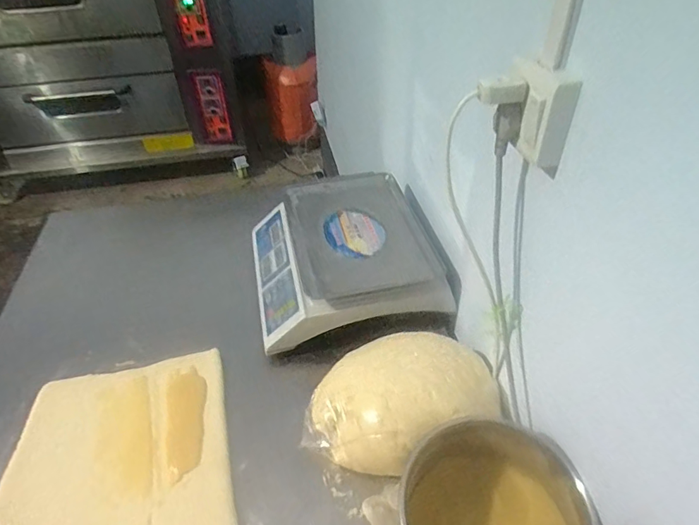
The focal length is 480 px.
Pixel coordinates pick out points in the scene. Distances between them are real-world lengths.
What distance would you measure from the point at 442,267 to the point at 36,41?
7.892 ft

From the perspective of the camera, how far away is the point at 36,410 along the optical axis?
733 millimetres

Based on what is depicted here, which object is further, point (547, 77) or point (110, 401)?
point (110, 401)

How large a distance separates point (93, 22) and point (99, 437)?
208.4 cm

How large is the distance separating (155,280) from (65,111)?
179.7 centimetres

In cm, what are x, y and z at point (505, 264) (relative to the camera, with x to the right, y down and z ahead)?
(19.3, 0.3, 58.9)

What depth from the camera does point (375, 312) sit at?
79.2 cm

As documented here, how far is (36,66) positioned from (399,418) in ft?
8.606

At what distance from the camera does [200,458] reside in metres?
0.660

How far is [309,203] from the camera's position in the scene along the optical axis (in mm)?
976

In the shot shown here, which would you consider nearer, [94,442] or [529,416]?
[529,416]

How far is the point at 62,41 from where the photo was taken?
2.235 m

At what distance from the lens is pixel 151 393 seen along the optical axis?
74.7 cm

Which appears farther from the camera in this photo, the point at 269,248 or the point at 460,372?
the point at 269,248

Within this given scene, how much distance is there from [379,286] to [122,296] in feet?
2.325

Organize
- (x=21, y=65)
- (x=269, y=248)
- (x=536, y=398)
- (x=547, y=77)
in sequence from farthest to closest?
1. (x=21, y=65)
2. (x=269, y=248)
3. (x=536, y=398)
4. (x=547, y=77)

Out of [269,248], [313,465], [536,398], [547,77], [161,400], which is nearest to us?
[547,77]

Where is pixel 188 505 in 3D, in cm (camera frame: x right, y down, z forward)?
(-21.0, 31.6, 62.0)

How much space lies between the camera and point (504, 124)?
486 millimetres

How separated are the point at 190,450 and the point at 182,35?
2.335 metres

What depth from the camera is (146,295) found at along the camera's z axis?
3.889 feet

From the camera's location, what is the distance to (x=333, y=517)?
60.9 centimetres

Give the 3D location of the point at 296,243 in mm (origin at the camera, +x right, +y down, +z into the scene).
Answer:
(-92, -34, 832)
